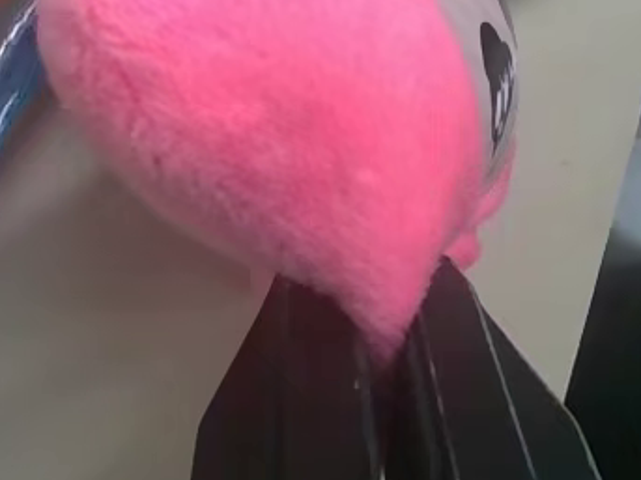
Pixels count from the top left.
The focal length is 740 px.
> Measure pixel (255, 370) to pixel (354, 165), straight line.
A) 3.5 cm B) 6.2 cm C) 2.0 cm D) 10.8 cm
C)
> I'd like the distance from the camera to pixel (423, 217).
A) 7.0 cm B) 4.3 cm
A)
> Estimate the distance from the camera to pixel (397, 273).
A) 10.3 cm B) 6.8 cm
B)
> what is distance between pixel (114, 141) and pixel (271, 329)
2.1 cm
> How far off is pixel (423, 217) from pixel (397, 273)?
0.6 cm
> Can you tell how far pixel (354, 165) is from the camera?
A) 6.5 cm B) 11.5 cm
A)
> Distance of pixel (255, 370) from camera < 10 cm?
A) No B) Yes
B)
